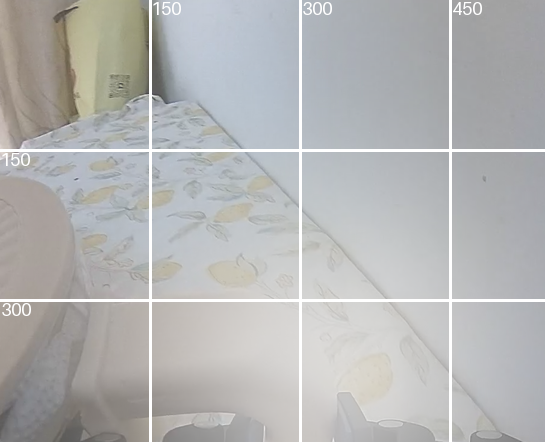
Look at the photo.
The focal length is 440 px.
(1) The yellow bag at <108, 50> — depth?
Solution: From the viewpoint of this photo, the yellow bag at <108, 50> is 0.839 m away.
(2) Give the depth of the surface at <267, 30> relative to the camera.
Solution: The surface at <267, 30> lies at roughly 0.401 m from the camera.
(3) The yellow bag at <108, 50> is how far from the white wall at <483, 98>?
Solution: The white wall at <483, 98> and the yellow bag at <108, 50> are 0.833 m apart.
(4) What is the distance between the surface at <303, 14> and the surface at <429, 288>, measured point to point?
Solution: The distance separating the surface at <303, 14> and the surface at <429, 288> is roughly 0.230 m.
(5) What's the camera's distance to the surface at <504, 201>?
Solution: The range from the camera to the surface at <504, 201> is 0.197 m.
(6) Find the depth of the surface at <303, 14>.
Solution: From the viewpoint of this photo, the surface at <303, 14> is 0.332 m away.
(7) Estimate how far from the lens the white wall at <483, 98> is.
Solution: In this image, the depth of the white wall at <483, 98> is roughly 0.195 m.
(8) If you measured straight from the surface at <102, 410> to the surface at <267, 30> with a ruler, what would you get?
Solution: The vector from the surface at <102, 410> to the surface at <267, 30> has a length of 0.385 m.
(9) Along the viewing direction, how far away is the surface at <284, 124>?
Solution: The camera is separated from the surface at <284, 124> by 0.423 m.
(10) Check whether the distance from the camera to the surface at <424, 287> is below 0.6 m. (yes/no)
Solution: Yes.
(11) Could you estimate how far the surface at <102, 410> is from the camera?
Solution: The distance from the camera to the surface at <102, 410> is 0.090 m.
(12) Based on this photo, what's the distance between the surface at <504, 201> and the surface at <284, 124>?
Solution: In the real scene, the surface at <504, 201> and the surface at <284, 124> are separated by 0.259 m, point to point.
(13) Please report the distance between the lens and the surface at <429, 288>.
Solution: The surface at <429, 288> sits 0.272 m from the camera.
